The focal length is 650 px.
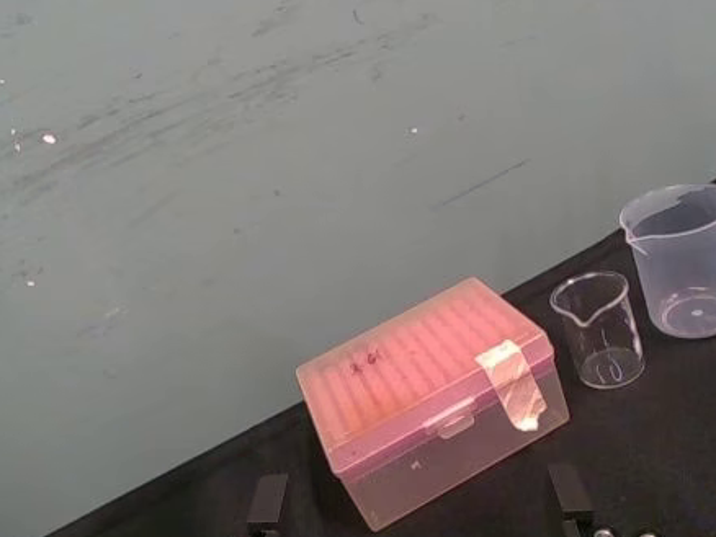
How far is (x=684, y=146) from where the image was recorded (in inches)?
29.09

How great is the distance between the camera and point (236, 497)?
0.422 m

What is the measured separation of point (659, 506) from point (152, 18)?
1.757 feet

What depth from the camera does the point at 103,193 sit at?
0.608 metres

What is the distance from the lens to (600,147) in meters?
0.711

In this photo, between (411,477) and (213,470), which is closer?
(411,477)

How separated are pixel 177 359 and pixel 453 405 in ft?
1.423

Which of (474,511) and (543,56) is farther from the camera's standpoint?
(543,56)

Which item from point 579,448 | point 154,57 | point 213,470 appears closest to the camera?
point 579,448

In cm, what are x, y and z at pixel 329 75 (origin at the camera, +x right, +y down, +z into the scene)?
(-2.7, -18.4, 61.6)

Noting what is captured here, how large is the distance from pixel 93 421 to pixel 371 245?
339 millimetres

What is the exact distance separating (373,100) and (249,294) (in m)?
0.233

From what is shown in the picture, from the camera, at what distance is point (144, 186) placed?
614 millimetres

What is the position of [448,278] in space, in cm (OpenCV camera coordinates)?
(9.9, 1.0, 70.4)

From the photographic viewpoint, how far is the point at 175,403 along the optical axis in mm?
699

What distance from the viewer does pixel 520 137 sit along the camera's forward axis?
26.87 inches

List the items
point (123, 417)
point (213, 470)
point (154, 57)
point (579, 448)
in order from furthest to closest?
point (123, 417) → point (154, 57) → point (213, 470) → point (579, 448)

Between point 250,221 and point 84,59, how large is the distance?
0.671 ft

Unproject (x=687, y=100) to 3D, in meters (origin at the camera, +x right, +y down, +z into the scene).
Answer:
(0.381, -0.195, 0.720)

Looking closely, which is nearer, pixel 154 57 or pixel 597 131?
pixel 154 57

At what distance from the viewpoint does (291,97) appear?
0.615 meters

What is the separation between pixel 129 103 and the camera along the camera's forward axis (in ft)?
1.927

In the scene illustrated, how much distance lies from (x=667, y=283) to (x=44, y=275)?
54.1 centimetres
